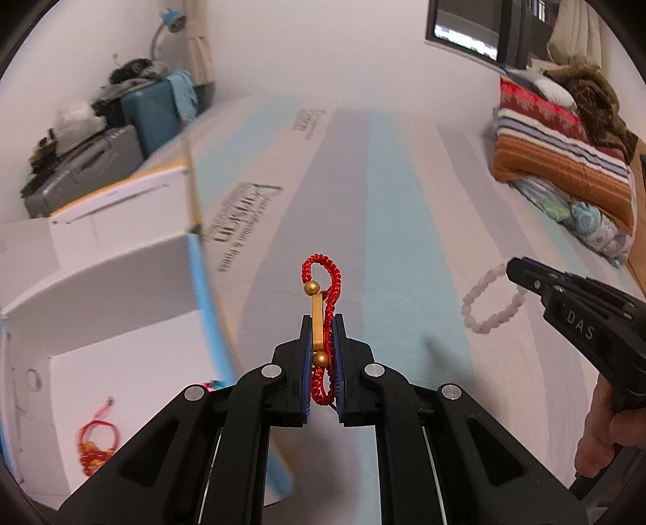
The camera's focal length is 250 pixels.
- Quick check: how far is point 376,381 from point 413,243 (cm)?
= 38.6
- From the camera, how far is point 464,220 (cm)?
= 49.6
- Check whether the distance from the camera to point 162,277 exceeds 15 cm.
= yep
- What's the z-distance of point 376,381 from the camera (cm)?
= 7.0
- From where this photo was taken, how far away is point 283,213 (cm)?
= 44.8
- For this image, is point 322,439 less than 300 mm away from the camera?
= yep
